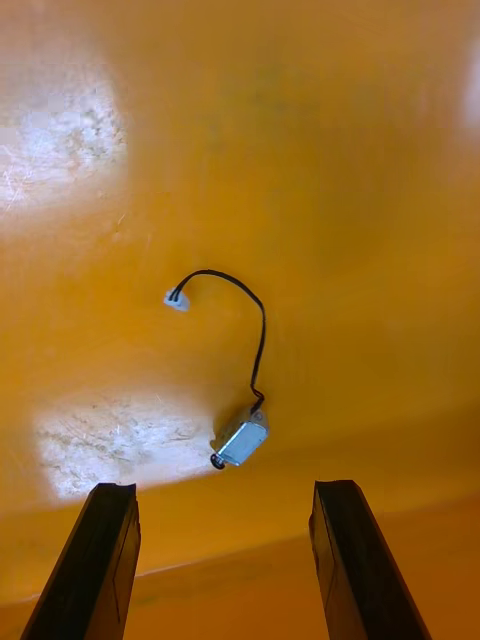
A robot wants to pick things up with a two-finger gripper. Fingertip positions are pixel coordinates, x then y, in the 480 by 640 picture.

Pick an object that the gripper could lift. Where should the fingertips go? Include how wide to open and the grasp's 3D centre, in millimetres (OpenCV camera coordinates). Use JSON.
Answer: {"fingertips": [[198, 418], [268, 455]], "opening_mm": 34, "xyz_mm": [2, 50, 153]}

